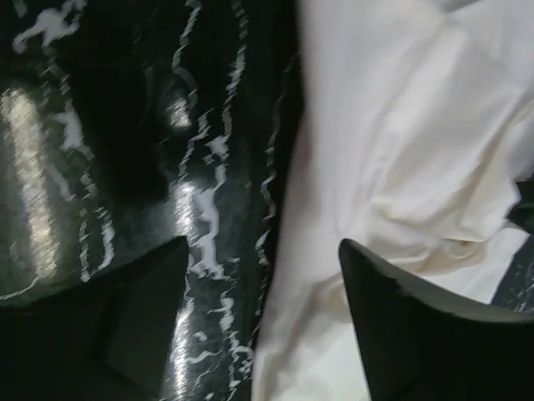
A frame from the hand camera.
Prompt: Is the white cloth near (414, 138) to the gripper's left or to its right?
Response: Right

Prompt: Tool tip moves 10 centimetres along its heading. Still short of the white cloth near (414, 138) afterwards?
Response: No

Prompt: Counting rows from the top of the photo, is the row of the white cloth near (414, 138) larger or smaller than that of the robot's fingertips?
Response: Smaller

